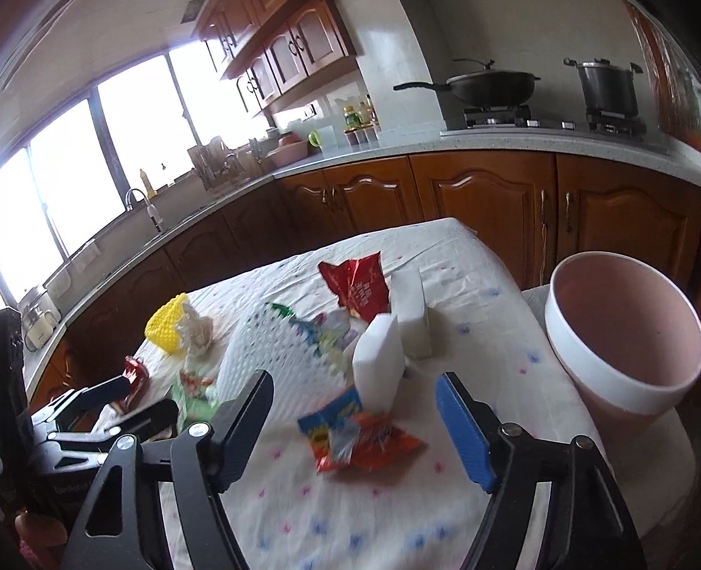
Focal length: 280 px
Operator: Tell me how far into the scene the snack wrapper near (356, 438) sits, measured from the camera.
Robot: 158 mm
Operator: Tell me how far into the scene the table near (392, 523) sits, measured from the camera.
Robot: 125 mm
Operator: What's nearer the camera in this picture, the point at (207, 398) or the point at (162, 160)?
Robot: the point at (207, 398)
